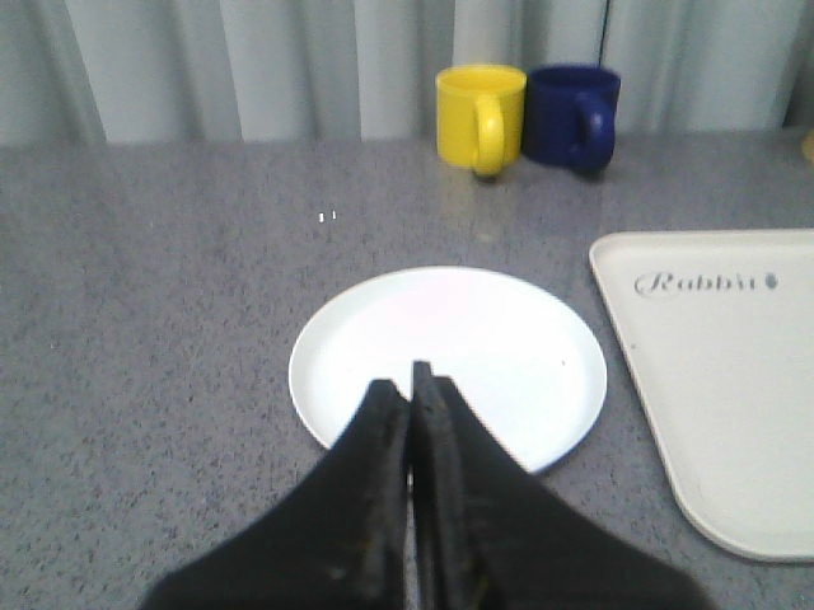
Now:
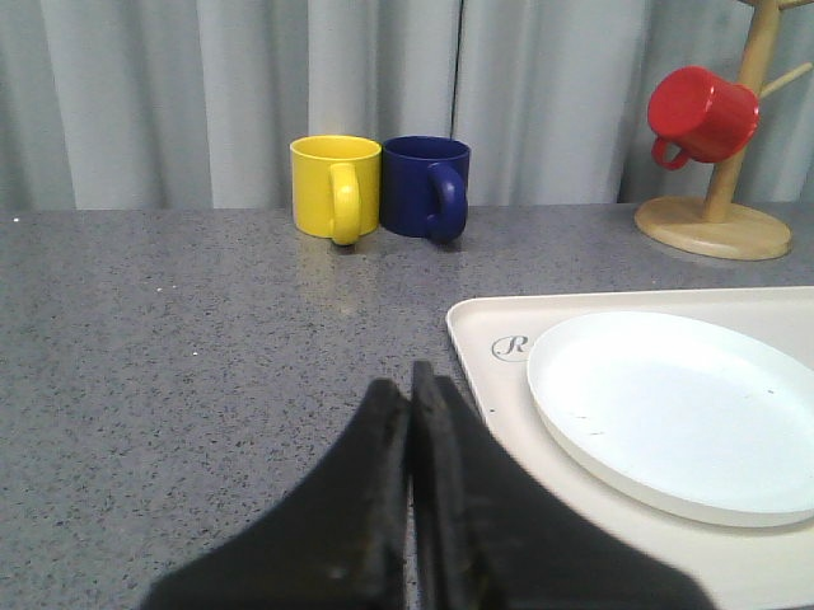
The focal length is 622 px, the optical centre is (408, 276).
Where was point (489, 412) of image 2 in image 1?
[630, 348]
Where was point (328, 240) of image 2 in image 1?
[471, 171]
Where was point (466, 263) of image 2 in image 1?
[610, 195]
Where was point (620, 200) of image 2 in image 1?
[786, 123]
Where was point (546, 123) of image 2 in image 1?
[706, 42]
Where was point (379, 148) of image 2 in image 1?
[524, 78]
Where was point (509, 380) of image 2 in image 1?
[651, 317]
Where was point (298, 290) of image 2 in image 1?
[444, 221]
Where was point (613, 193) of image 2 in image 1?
[779, 117]
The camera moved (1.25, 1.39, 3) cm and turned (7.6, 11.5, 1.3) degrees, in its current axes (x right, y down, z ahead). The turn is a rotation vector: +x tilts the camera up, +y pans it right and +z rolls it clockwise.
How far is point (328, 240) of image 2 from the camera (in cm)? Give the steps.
Same point in image 1: (471, 171)
Lens distortion: small
Without the rotation = (471, 171) rotated by (-7.6, -11.5, -1.3) degrees = (344, 255)
Parallax in x = 344 − 328 = 16 px
Pixels from centre = 344 − 408 = -64 px
Depth = (focal length × move right − pixels from centre × move ahead) / parallax = (622 × 1.25 − (-64) × 3) / 16 = (777.5 − (-192)) / 16 = 969.5 / 16 = 60.6 cm
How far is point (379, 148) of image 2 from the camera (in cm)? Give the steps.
Same point in image 1: (524, 78)
Lens distortion: small
Without the rotation = (524, 78) rotated by (-7.6, -11.5, -1.3) degrees = (393, 167)
Parallax in y = 167 − 148 = 19 px
Pixels from centre = 167 − 276 = -109 px
Depth = (focal length × move down − pixels from centre × move ahead) / parallax = (622 × 1.39 − (-109) × 3) / 19 = (864.58 − (-327)) / 19 = 1191.58 / 19 = 62.7 cm
